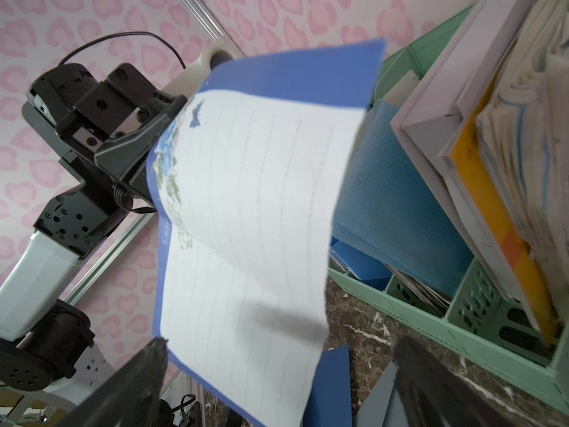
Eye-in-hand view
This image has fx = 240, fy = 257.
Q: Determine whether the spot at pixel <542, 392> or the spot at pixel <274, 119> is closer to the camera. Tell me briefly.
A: Looks like the spot at pixel <274, 119>.
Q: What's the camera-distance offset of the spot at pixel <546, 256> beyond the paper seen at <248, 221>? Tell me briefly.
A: 4.9 inches.
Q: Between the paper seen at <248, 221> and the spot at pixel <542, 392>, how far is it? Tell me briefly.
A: 12.8 inches
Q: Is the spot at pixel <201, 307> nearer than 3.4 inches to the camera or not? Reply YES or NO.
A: NO
